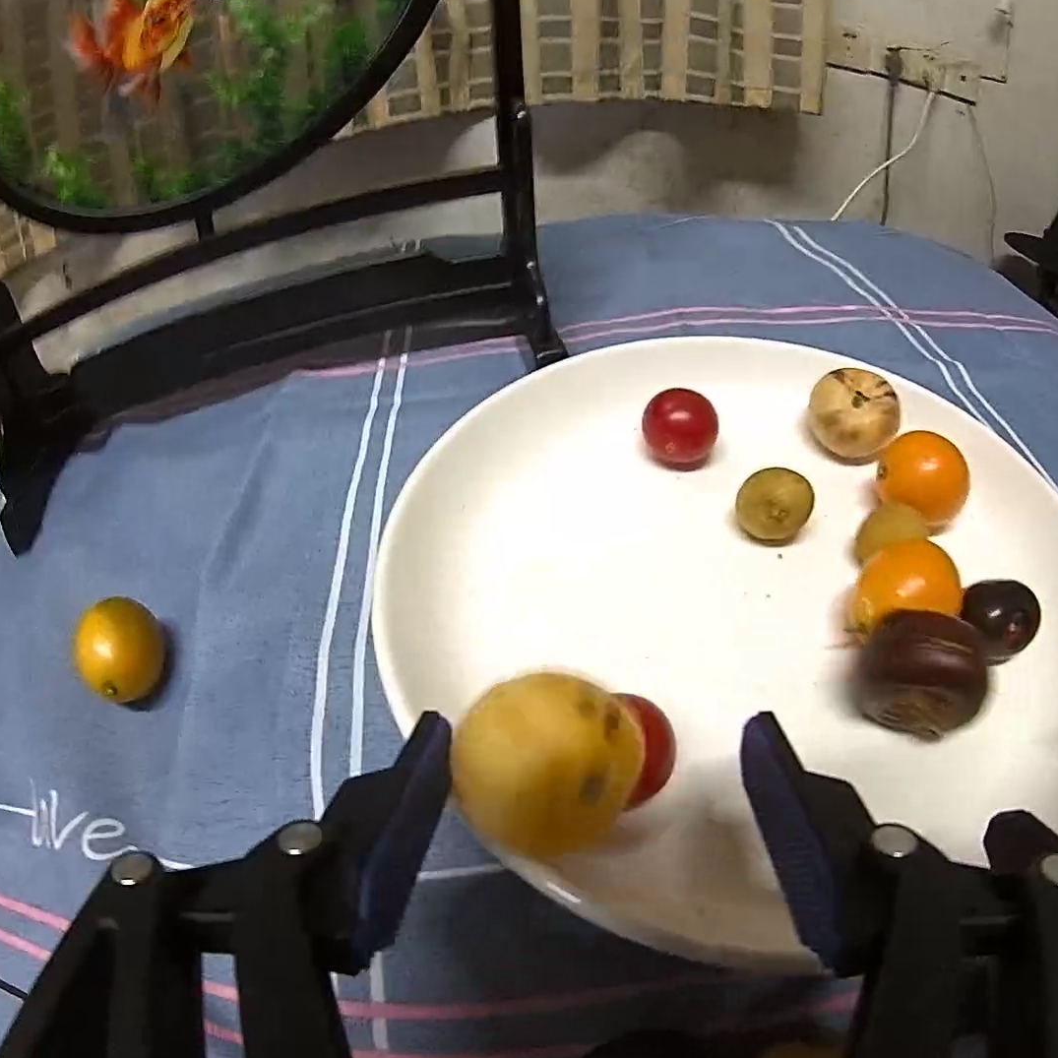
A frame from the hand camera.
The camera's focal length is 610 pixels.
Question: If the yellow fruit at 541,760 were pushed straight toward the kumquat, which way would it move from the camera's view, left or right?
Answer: left

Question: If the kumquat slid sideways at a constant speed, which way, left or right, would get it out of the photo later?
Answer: right

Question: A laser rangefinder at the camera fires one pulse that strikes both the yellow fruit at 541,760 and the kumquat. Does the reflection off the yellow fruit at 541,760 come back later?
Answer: no

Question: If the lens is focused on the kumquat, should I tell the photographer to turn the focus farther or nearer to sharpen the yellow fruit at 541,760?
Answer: nearer

